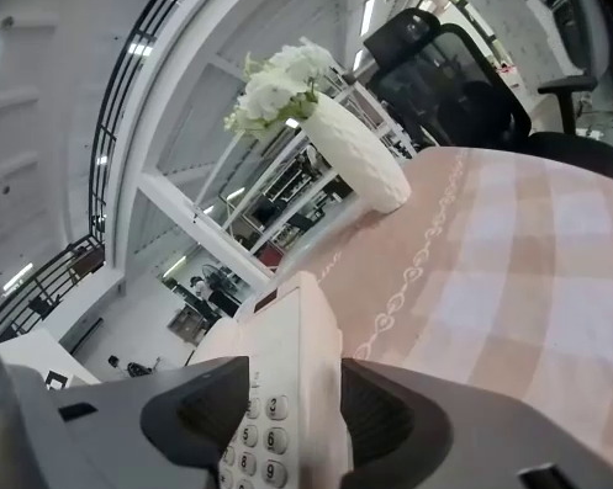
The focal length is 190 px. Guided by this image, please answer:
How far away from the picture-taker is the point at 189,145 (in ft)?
8.128

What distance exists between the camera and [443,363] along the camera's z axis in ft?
0.263

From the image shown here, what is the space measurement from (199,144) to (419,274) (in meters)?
3.582

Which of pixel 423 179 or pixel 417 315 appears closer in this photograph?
pixel 417 315

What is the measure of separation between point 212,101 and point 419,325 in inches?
124.78

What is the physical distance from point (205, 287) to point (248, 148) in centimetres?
220.4

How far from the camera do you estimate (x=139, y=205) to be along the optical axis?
2026 millimetres

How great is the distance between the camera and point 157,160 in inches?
68.93

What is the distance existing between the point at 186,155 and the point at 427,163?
3.457 metres

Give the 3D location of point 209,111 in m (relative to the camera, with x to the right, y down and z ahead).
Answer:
(-1.346, -1.958, 2.209)

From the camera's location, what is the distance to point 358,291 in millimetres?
195

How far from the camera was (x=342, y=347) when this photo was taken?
0.485 ft

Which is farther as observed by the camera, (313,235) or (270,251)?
(270,251)

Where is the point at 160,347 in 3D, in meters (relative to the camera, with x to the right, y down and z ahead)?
(-3.431, 2.375, 3.212)

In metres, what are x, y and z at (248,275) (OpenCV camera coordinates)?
(-0.686, 0.359, 2.103)

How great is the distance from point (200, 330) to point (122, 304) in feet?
6.898

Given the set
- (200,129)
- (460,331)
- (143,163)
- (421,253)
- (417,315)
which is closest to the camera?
(460,331)

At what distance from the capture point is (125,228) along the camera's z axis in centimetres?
207.1

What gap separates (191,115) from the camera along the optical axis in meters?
1.989

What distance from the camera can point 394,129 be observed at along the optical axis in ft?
4.155

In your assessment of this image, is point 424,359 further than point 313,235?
No

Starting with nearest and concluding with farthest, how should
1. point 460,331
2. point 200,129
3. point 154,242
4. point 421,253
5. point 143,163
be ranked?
1. point 460,331
2. point 421,253
3. point 143,163
4. point 200,129
5. point 154,242

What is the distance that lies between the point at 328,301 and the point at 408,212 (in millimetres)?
157
